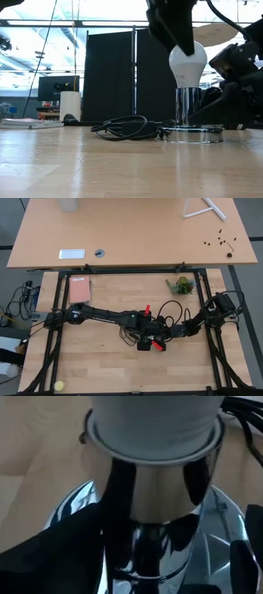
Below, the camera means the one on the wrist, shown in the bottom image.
**Tell me the sideways distance I'd have to cover to line up with the socket at x=151, y=521. Measure in millimeters. Format: JSON Use signs: + is right.**
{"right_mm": -9}

